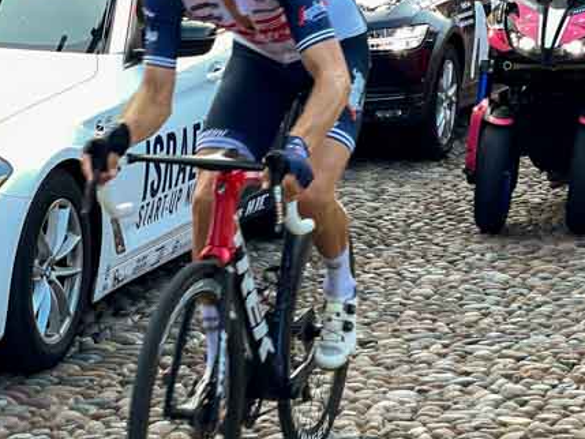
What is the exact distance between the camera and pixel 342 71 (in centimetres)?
469

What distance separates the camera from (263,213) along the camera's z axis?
27.3 feet

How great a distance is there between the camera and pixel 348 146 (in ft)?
16.4

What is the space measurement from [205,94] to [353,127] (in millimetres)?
2364

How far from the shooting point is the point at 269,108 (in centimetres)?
517

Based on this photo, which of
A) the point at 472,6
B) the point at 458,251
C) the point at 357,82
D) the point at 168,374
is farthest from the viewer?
the point at 472,6

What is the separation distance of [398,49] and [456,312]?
3716mm

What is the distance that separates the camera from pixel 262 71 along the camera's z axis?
5.19 m

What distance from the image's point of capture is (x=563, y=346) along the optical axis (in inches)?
268

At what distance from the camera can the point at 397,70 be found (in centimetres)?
1074

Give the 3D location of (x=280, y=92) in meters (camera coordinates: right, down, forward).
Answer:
(-0.04, -0.38, 5.21)

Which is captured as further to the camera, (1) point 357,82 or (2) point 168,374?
(1) point 357,82

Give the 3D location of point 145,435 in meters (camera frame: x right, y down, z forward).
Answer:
(-0.35, 0.52, 4.21)

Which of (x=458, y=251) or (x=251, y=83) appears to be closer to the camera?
(x=251, y=83)

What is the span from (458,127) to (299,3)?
26.1 feet

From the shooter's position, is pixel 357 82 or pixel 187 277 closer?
pixel 187 277

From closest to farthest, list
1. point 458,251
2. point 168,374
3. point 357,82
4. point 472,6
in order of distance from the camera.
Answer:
point 168,374 → point 357,82 → point 458,251 → point 472,6

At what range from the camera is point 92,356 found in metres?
6.50

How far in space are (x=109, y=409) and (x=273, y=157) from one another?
1915mm

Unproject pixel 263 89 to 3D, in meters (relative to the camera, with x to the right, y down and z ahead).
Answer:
(-0.08, -0.39, 5.17)

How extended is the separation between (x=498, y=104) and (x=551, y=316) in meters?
1.92

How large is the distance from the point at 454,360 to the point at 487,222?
236cm

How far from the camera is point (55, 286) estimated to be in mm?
6199
